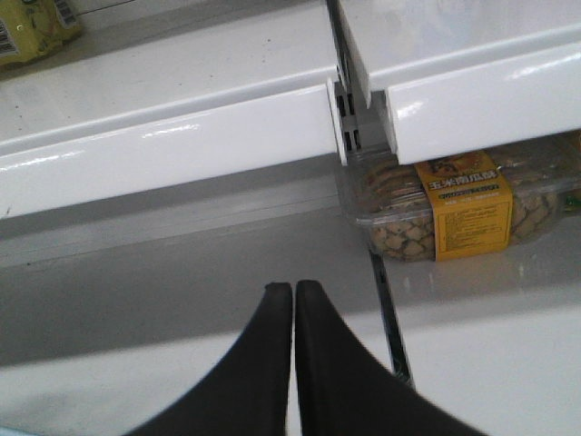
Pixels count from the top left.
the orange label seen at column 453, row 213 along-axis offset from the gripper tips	29.3 cm
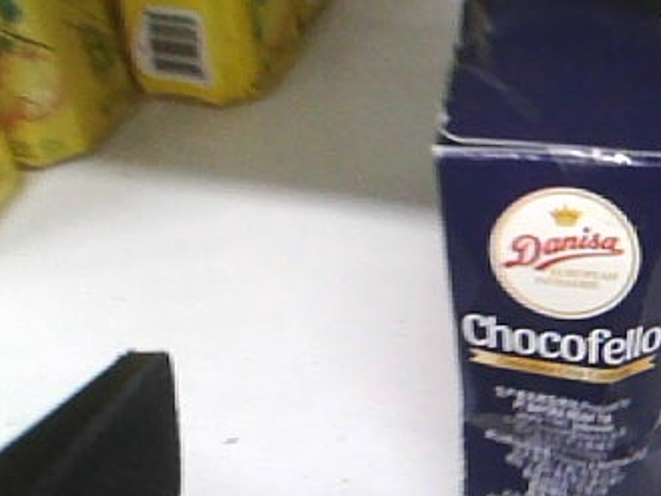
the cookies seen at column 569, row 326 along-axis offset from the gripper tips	4.4 cm
